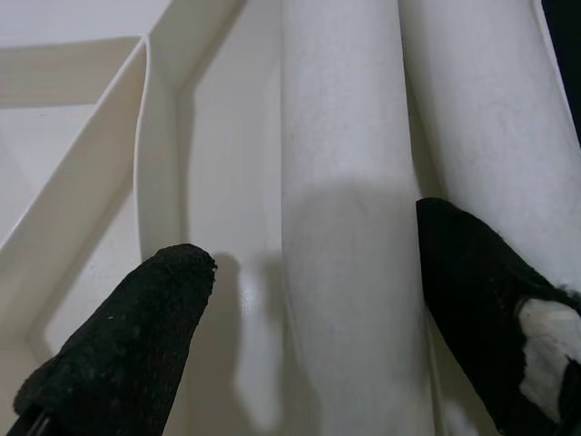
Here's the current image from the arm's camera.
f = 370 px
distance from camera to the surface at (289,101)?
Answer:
About 3.7 inches.
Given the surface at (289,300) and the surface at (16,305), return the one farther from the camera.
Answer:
The surface at (16,305).
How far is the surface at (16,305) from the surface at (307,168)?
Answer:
About 4.3 inches.
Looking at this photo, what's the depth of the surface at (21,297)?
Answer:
About 4.8 inches.
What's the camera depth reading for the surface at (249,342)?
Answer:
About 4.6 inches.
